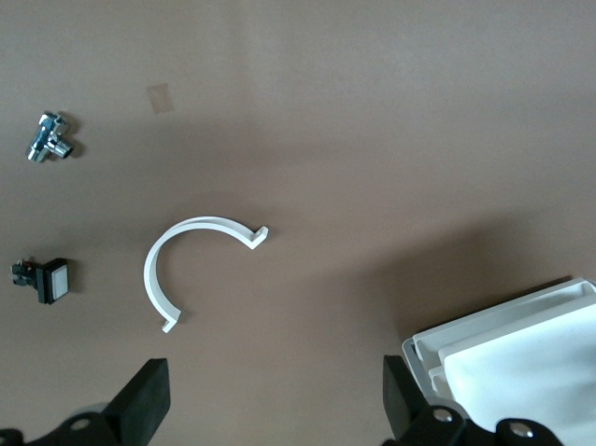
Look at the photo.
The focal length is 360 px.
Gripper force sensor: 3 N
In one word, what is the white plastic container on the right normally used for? Storage
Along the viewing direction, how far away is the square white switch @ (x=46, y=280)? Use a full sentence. The distance between the lens and the square white switch @ (x=46, y=280) is 43.8 centimeters.
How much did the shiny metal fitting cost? I can't tell its price from the photo.
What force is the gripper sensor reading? 3 N
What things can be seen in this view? A shiny metal fitting, a small black part with a pale square face, a white curved piece, a white plastic container and two black gripper fingers, all over a brownish surface.
